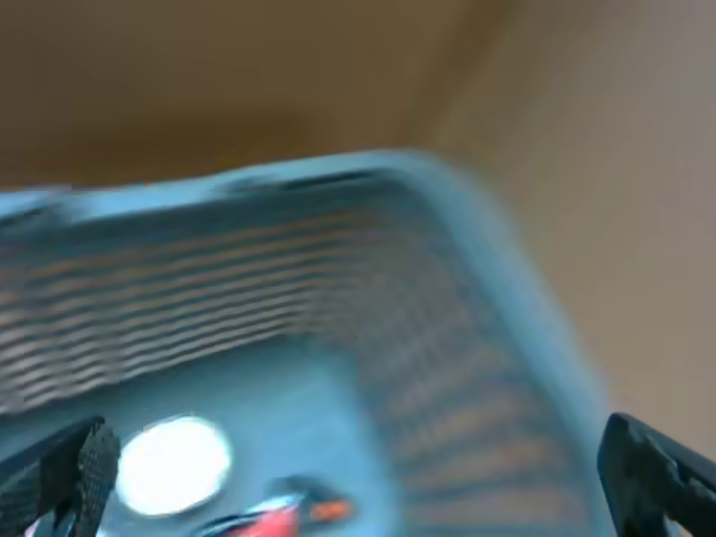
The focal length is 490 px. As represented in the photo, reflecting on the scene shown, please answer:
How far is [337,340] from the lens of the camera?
46.2 cm

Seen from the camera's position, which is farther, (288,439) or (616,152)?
(288,439)

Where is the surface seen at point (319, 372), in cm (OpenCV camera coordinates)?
(-3.9, 10.5, 49.0)

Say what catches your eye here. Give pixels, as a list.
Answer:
- can (172, 463)
- grey basket (330, 196)

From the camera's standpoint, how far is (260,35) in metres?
0.357

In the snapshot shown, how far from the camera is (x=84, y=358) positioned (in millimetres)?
363

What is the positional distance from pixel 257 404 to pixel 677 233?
388mm

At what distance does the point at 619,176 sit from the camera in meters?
0.388

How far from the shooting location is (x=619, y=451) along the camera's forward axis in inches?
3.44

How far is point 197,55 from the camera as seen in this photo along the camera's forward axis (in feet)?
1.145

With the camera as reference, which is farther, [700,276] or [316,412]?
[316,412]

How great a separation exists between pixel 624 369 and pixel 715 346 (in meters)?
0.075

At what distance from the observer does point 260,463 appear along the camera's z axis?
0.436m

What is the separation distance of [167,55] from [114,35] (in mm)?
37

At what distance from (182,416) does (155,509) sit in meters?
0.076

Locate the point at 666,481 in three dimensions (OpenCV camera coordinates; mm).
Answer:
(48, 33, 74)

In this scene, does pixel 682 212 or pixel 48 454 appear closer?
pixel 48 454

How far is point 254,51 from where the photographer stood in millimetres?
367
